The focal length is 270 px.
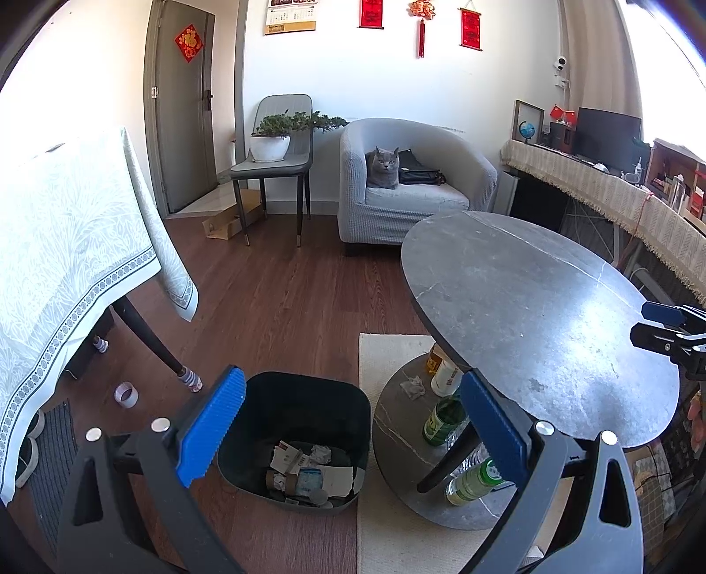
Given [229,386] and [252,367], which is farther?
[252,367]

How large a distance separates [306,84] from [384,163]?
87.9 centimetres

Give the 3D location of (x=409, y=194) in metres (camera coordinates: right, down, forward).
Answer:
(0.248, -0.412, 1.077)

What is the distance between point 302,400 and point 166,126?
2352 mm

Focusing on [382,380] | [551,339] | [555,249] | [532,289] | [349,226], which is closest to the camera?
[551,339]

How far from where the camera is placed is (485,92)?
47.73 inches

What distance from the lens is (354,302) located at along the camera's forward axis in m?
1.060

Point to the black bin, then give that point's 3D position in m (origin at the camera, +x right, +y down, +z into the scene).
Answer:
(353, 406), at (0.006, 0.204, 0.455)

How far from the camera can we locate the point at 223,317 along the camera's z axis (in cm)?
95.6

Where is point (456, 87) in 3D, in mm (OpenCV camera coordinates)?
(652, -1265, 1226)

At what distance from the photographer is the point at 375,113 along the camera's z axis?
1381 mm

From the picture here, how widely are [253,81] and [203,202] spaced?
120.7 cm

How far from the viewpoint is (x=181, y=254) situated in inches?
52.83

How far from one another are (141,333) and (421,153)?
1.539 meters

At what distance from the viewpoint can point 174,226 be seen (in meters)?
1.686

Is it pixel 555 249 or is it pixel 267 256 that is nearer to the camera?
pixel 555 249

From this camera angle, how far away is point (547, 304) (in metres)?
0.247

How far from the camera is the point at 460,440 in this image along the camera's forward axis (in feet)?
0.889

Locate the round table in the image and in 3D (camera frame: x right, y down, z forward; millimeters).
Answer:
(530, 309), at (189, 18, 240)
